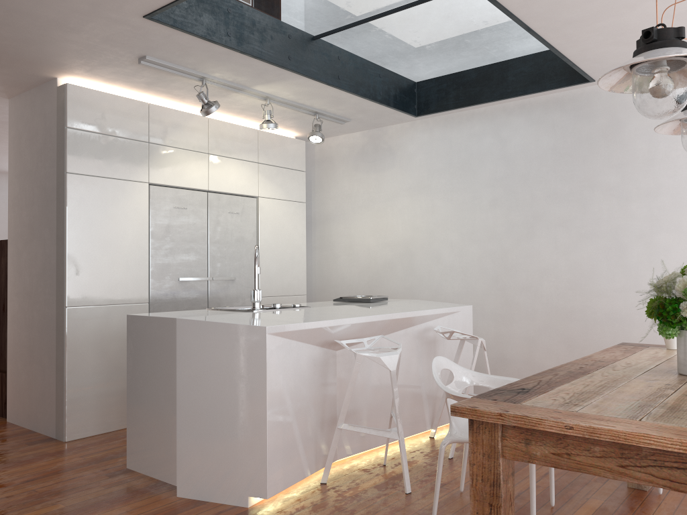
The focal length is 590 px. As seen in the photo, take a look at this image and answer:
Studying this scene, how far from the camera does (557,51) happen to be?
3734 mm

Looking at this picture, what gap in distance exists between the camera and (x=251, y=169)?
17.6 ft

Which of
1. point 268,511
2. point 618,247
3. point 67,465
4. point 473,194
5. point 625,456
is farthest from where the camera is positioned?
point 473,194

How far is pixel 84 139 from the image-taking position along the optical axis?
4.15 meters

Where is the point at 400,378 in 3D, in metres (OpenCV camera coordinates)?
(0.37, 0.78, 3.83)

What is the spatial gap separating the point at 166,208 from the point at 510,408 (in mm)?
3605

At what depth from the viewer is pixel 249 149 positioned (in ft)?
17.5

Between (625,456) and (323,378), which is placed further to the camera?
(323,378)

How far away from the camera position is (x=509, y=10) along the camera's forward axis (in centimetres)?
315

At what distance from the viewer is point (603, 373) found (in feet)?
7.45

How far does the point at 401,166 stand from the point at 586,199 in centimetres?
171

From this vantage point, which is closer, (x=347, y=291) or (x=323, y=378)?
(x=323, y=378)

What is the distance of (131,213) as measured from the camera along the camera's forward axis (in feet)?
14.5

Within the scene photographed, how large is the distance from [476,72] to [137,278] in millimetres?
3157

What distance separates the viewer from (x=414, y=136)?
5425 millimetres

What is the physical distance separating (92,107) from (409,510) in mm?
3374

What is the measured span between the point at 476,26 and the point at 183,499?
3462 millimetres

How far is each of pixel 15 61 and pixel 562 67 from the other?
380 centimetres

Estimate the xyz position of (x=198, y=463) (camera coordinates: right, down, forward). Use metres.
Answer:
(-0.72, 1.03, 2.97)

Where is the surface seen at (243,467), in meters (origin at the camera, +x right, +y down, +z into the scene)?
(-0.48, 1.02, 2.87)

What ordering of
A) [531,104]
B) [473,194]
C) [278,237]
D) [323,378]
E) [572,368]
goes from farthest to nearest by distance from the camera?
[278,237]
[473,194]
[531,104]
[323,378]
[572,368]

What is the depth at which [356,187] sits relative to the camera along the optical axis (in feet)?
19.2

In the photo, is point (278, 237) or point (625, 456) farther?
point (278, 237)
